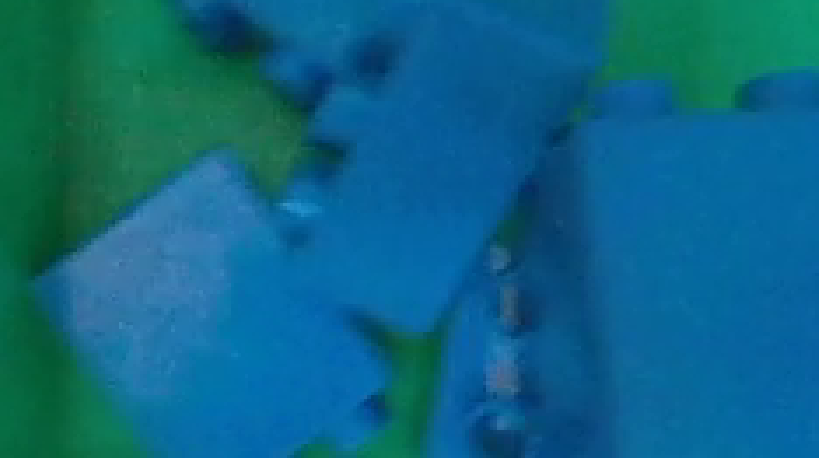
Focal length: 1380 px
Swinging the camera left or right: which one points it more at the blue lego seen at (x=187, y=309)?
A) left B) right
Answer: A
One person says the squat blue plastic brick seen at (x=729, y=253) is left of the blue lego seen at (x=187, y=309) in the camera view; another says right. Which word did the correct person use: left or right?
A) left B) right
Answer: B
